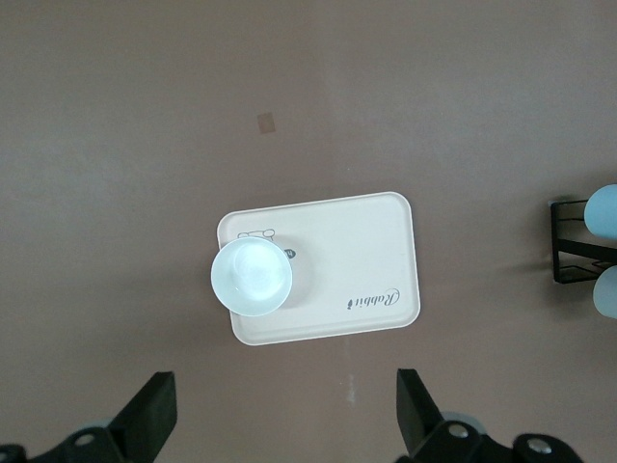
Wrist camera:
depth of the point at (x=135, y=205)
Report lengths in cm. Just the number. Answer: 58.9
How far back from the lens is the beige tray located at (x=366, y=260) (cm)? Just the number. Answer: 59.7
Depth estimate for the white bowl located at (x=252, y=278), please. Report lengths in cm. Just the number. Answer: 58.5
